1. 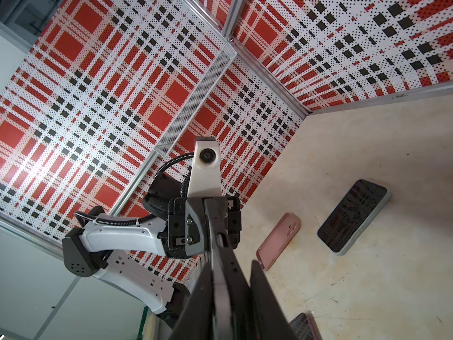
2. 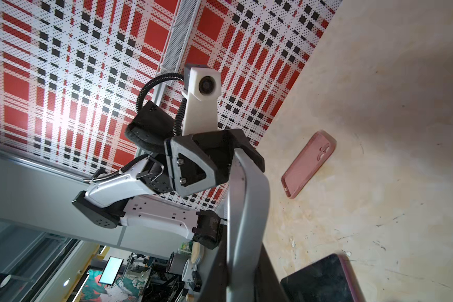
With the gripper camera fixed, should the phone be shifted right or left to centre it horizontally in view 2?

left

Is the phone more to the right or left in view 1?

right

